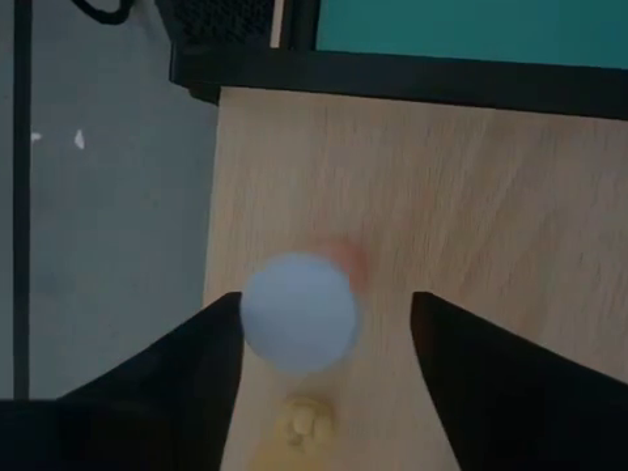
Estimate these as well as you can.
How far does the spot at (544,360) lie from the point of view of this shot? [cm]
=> 7.0 centimetres.
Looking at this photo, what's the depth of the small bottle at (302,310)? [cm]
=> The camera is 8.8 centimetres from the small bottle at (302,310).
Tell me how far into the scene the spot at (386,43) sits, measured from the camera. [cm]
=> The depth is 27.2 centimetres.
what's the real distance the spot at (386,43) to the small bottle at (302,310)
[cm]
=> My estimate is 23.5 centimetres.
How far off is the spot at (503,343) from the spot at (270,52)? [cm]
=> My estimate is 11.5 centimetres.
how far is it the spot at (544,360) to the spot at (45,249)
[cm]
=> The distance is about 169.3 centimetres.
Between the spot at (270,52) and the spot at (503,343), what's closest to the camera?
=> The spot at (503,343) is closer to the camera.
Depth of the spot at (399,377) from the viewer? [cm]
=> It's about 15.0 centimetres away.
